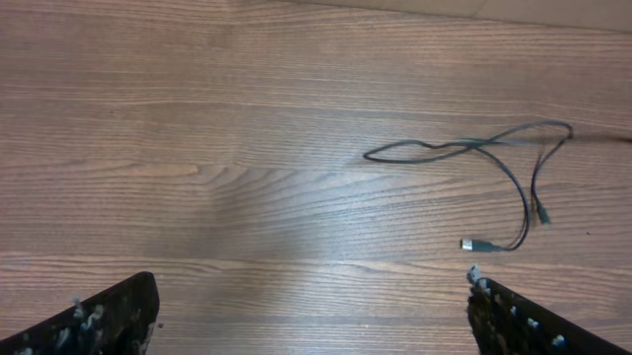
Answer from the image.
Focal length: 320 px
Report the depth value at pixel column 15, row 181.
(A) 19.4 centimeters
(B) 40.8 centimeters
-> B
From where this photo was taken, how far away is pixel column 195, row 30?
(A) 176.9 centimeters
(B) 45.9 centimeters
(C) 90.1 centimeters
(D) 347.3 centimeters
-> B
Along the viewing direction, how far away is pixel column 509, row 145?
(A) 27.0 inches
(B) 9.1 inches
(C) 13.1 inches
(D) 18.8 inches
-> D
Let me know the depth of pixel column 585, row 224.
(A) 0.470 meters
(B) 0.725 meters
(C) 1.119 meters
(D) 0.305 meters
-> A
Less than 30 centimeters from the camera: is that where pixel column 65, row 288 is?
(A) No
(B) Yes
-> A
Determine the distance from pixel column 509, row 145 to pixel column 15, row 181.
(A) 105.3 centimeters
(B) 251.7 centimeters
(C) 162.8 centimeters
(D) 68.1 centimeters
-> D
